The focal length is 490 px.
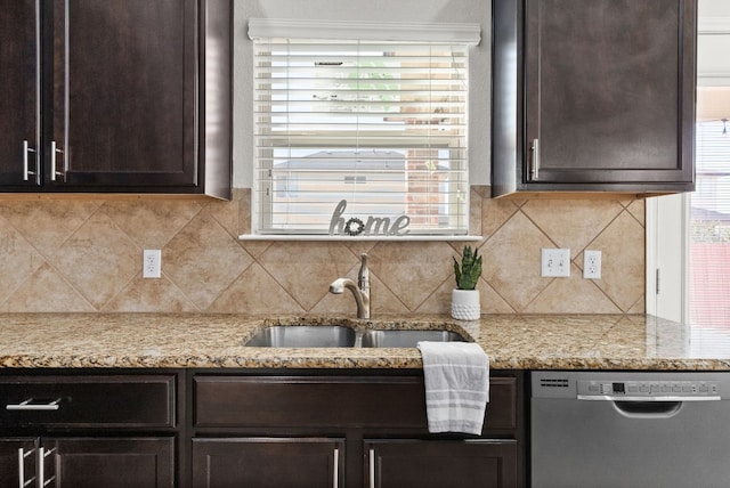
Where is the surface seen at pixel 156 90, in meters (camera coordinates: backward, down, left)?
(-1.66, -0.52, 0.70)

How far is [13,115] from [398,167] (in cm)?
140

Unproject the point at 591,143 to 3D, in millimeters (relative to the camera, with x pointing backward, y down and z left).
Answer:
(-1683, -343, -770)

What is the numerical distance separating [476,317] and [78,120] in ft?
5.18

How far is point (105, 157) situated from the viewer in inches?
65.4

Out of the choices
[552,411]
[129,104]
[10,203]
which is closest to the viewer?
[552,411]

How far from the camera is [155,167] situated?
5.49 feet

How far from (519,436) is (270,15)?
1.83m

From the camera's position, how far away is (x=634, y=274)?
2.06 meters

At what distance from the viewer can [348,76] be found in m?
2.07

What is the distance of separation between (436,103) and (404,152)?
243mm

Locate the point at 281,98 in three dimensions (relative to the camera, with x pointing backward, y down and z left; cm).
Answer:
(-208, -61, 35)

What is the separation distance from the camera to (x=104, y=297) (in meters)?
2.05

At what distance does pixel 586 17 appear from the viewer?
1.67 metres

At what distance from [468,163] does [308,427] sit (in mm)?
1255

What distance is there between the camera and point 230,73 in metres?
2.03

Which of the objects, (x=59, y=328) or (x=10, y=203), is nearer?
(x=59, y=328)

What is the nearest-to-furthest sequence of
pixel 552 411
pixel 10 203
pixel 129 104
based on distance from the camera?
pixel 552 411 → pixel 129 104 → pixel 10 203

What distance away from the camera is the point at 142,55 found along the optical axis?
1.66 metres

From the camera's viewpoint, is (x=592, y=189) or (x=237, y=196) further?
(x=237, y=196)

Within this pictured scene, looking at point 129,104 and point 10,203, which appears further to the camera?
point 10,203

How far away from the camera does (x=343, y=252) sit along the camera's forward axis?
6.80 ft

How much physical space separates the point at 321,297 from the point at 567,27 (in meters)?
1.35
